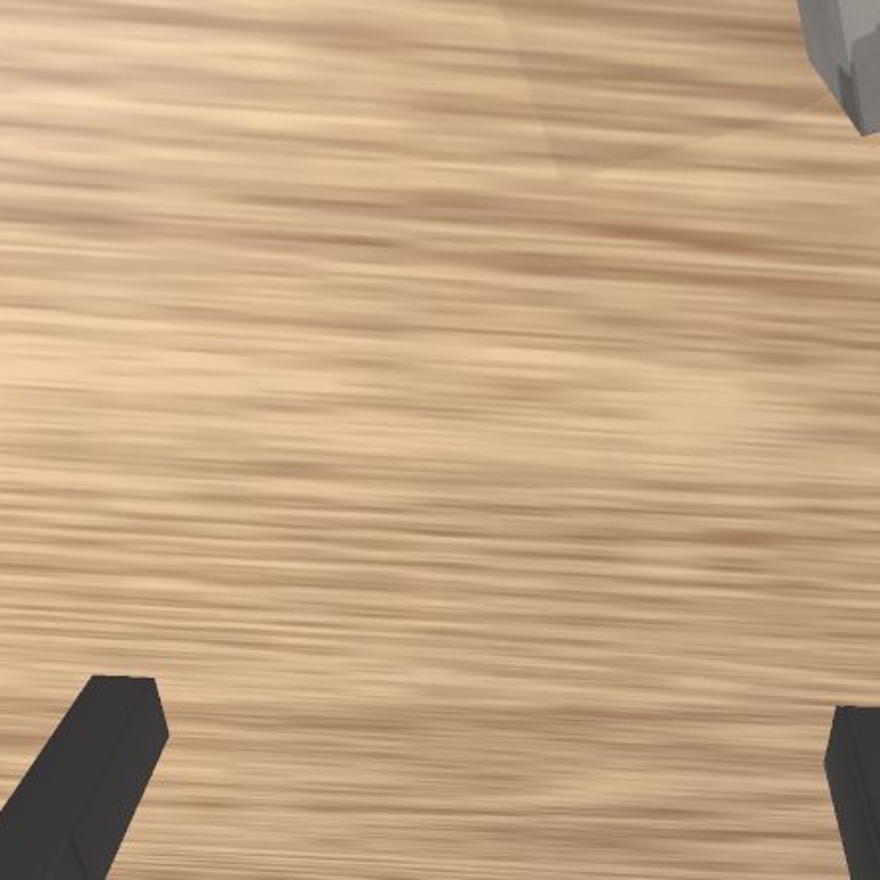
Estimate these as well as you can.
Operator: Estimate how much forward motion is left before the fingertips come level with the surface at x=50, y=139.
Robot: 0.192 m
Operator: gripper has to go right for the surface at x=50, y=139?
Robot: no
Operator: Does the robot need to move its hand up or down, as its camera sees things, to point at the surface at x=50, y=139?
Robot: up
